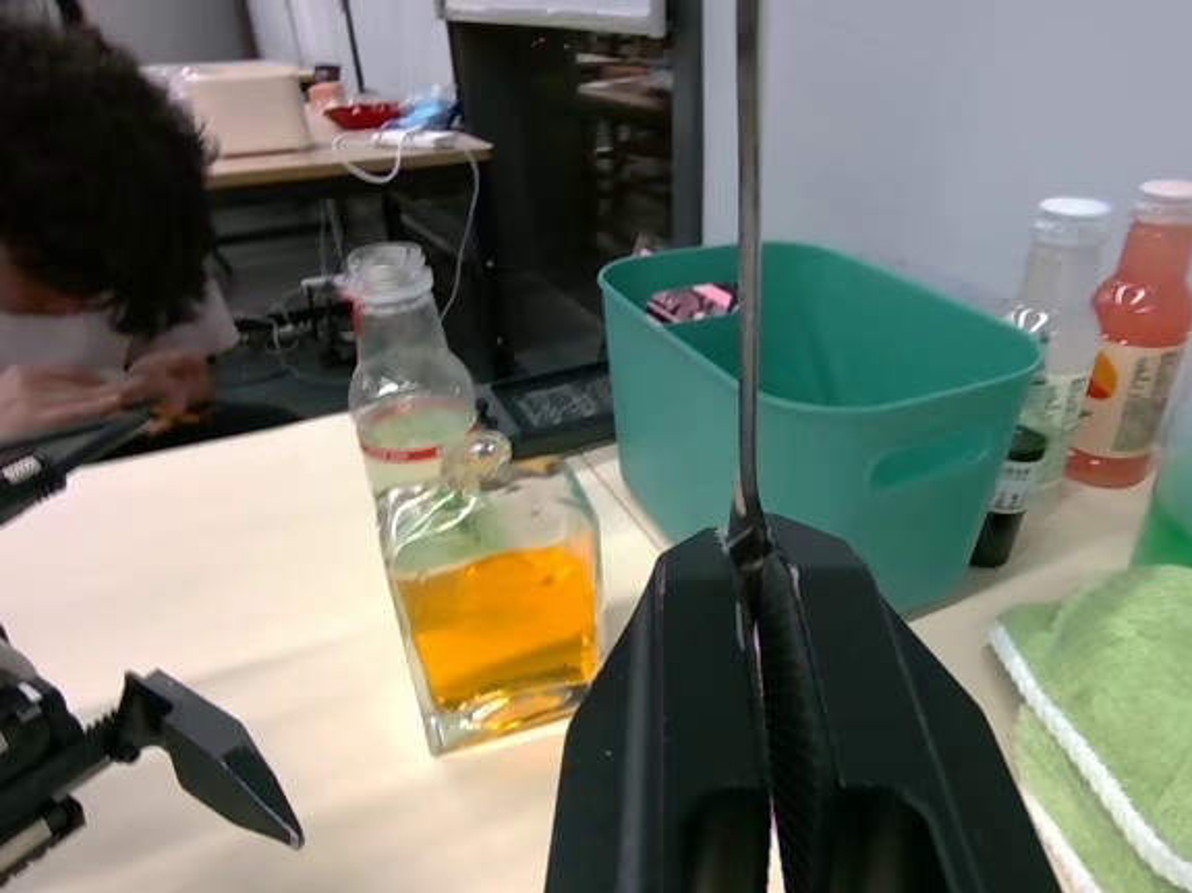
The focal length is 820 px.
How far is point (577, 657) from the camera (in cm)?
38.5
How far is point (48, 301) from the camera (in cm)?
80.2
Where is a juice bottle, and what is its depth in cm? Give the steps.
Location: (1145, 301)
Opposite edges: (1115, 487), (1165, 180)
Apparent size = √((1165 - 1115)² + (487 - 180)²) = 311 px
True size ≈ 20.2 cm
Distance = focal length · true size / apparent size = 820 · 20.2 / 311 = 53.3 cm
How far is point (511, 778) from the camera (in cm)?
36.9
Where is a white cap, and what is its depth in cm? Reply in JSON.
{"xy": [1168, 202], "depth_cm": 47.5}
